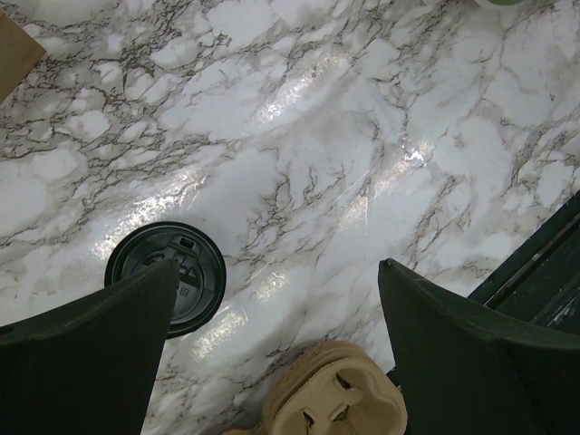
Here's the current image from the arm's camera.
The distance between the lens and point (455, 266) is 0.378 m.
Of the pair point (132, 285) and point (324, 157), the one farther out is point (324, 157).
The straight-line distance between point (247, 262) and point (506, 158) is 0.300 m.
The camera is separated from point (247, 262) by 0.327 m.
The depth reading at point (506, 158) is 0.384 m.
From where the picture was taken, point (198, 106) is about 0.308 m away.
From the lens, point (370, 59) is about 0.341 m away.
